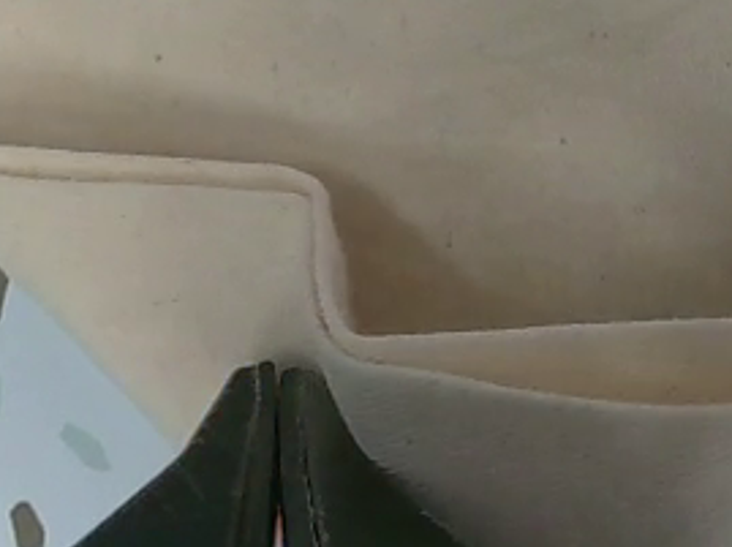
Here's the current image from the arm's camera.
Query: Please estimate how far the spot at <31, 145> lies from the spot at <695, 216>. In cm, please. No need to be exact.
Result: 10 centimeters
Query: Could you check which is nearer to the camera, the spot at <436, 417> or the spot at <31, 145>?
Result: The spot at <436, 417>
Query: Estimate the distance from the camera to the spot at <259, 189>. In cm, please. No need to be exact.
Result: 15 centimeters
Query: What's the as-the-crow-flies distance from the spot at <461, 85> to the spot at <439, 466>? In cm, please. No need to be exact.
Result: 5 centimeters
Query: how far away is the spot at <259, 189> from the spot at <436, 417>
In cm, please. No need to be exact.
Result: 4 centimeters
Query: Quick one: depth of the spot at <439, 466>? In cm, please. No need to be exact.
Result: 13 centimeters
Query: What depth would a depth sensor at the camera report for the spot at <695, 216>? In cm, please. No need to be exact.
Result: 14 centimeters
